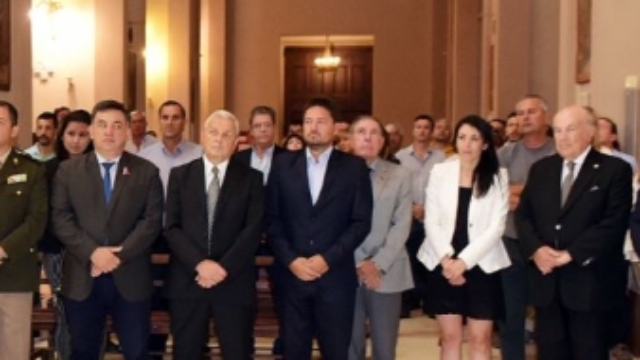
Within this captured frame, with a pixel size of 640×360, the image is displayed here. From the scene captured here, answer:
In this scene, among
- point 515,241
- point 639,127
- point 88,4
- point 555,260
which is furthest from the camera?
point 88,4

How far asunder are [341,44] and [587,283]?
18690 mm

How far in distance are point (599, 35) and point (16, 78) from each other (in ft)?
15.5

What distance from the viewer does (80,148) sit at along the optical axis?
27.6 ft

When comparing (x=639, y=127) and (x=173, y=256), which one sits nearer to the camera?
(x=173, y=256)

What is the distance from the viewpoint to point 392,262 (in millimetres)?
7300

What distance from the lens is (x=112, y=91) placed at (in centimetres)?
1541

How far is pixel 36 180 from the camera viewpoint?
685cm

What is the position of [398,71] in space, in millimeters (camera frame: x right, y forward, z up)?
(1337, 25105, 1862)

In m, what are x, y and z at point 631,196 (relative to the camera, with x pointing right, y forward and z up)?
(1.44, 6.83, -0.08)

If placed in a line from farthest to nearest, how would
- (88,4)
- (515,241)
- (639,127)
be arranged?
(88,4) > (639,127) > (515,241)

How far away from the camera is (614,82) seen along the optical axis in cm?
1062

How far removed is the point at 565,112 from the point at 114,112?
213 centimetres

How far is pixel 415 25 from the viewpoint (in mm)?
25079

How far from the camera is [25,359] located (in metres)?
6.82

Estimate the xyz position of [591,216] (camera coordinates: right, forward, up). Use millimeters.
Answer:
(1258, 6815, -175)

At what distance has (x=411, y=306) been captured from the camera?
12.6 m

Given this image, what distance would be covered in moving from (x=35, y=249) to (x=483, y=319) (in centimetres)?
223

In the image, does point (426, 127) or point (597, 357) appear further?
point (426, 127)

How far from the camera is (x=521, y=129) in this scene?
873 centimetres

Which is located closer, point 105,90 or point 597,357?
point 597,357

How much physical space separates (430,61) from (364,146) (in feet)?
58.4

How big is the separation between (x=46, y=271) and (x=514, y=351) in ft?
9.39
